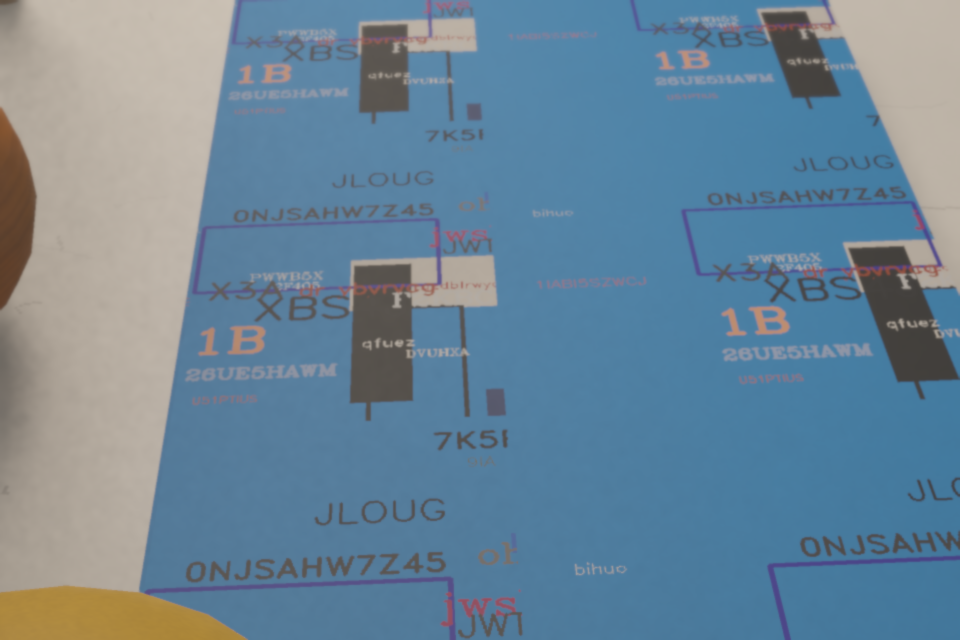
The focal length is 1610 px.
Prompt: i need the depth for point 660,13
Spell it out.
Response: thirty-seven centimetres

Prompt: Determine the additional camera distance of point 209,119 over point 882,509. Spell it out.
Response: twelve centimetres

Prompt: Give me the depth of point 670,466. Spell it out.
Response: twenty-six centimetres

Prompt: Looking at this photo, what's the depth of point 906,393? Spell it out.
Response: twenty-seven centimetres

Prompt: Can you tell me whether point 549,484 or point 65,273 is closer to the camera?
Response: point 549,484

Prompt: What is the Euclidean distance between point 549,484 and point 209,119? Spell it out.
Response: fifteen centimetres

